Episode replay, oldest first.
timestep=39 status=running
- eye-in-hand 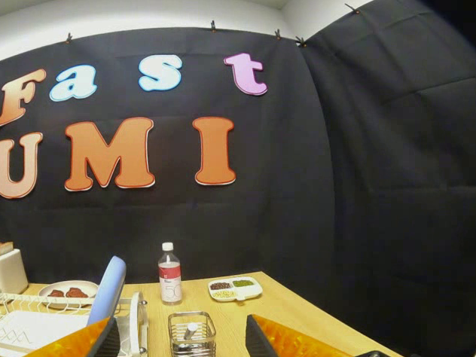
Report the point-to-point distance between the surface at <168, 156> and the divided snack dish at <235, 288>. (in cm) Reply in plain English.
Close to 55.7 centimetres.

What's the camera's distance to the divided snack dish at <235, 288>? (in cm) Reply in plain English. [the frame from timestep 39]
62.2 centimetres from the camera.

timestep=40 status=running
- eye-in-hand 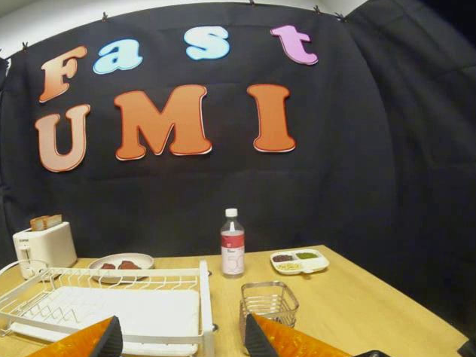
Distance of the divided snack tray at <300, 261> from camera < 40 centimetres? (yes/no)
No.

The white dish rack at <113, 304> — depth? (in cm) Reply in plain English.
Approximately 38.0 centimetres.

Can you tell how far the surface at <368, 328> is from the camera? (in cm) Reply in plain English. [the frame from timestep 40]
28.7 centimetres from the camera.

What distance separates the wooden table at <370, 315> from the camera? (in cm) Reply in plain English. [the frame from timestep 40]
About 32.5 centimetres.

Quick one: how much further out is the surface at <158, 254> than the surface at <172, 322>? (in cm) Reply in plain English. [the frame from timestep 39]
Depth difference is 47.0 centimetres.

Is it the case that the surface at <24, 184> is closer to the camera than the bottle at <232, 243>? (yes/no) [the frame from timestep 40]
No.

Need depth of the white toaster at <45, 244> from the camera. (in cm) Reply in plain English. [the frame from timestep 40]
Somewhere near 47.9 centimetres.

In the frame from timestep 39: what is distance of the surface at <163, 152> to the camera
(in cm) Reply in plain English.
I'd say 85.9 centimetres.

